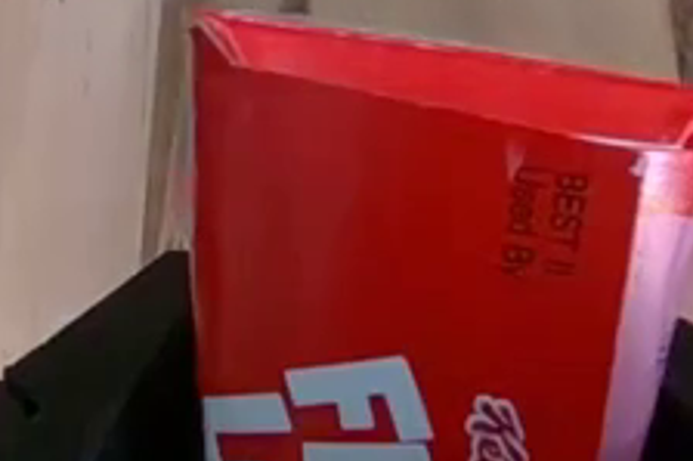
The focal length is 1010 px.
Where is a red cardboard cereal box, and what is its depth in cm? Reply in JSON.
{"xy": [450, 224], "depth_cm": 7.0}
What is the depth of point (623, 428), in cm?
6.9
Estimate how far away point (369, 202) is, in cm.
7.0
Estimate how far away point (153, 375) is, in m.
0.08
